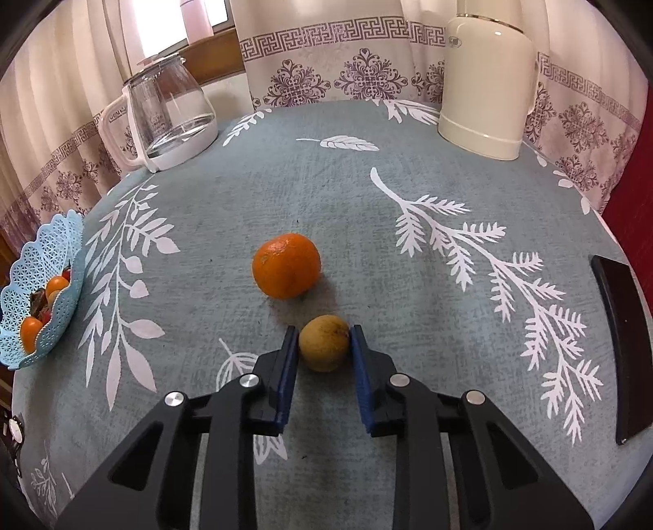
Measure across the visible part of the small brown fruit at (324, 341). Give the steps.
True size ≈ 2.7 cm
Endpoints: (324, 315), (324, 372)
Size in pixels = 372 - 315 = 57 px
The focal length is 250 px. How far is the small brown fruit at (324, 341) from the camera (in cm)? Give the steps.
Distance = focal length · true size / size in pixels = 250 · 2.7 / 57 = 11.8 cm
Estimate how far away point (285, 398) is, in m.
0.077
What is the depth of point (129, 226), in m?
0.239
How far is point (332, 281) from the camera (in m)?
0.155
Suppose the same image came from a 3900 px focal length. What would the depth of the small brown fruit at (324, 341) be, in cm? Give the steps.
Distance = focal length · true size / size in pixels = 3900 · 2.7 / 57 = 184.7 cm
